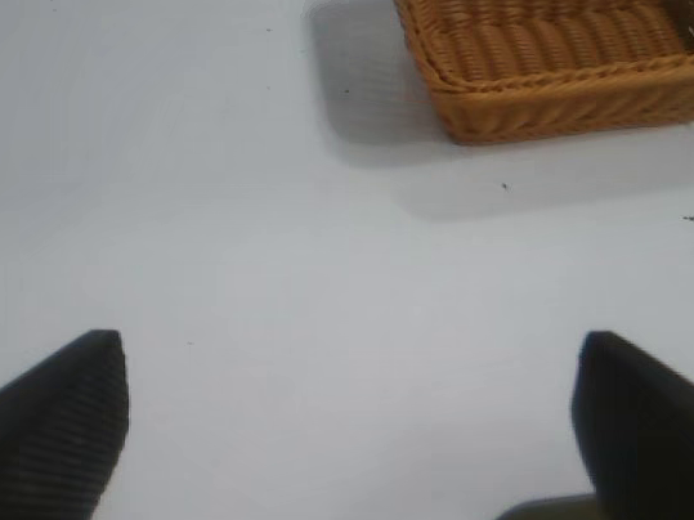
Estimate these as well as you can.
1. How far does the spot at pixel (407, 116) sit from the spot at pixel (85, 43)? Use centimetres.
About 25.8cm.
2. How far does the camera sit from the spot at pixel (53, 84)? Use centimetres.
I'd say 48.7cm.
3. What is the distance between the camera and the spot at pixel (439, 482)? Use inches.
Close to 12.7in.
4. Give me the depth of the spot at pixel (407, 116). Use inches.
Somewhere near 18.2in.
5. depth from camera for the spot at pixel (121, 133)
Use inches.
About 18.1in from the camera.
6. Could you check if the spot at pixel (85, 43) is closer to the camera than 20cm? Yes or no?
no
